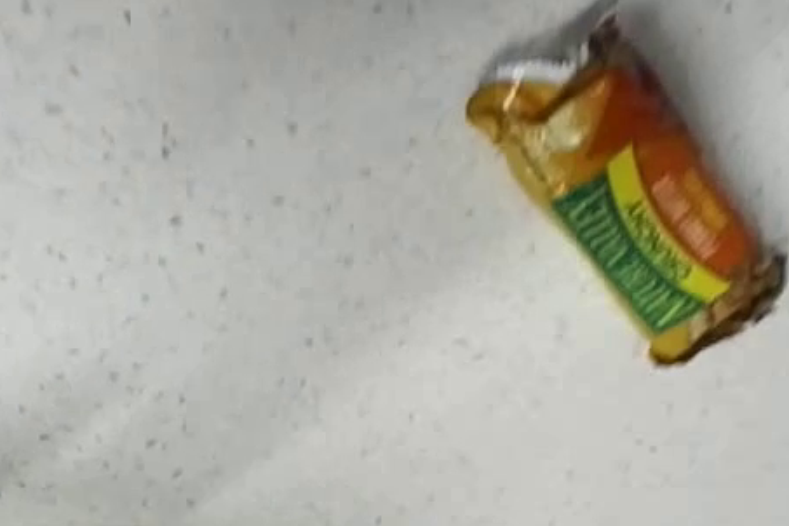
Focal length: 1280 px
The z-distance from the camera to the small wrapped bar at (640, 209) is 32 cm.
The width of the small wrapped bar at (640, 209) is 4 cm.
